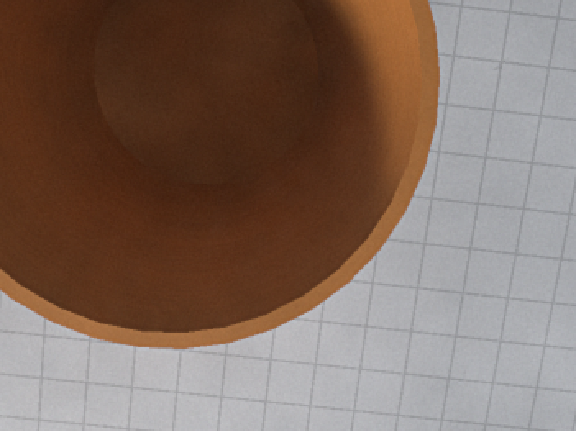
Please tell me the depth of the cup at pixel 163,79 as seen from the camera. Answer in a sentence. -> Measured from the camera, the cup at pixel 163,79 is 0.220 m away.
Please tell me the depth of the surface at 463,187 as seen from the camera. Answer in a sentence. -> Measured from the camera, the surface at 463,187 is 0.230 m away.
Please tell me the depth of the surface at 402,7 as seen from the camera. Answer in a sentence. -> Measured from the camera, the surface at 402,7 is 0.142 m away.
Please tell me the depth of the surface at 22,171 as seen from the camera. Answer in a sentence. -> Measured from the camera, the surface at 22,171 is 0.172 m away.
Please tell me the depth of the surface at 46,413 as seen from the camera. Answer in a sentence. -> Measured from the camera, the surface at 46,413 is 0.242 m away.
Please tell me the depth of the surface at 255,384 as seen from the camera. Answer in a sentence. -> Measured from the camera, the surface at 255,384 is 0.240 m away.
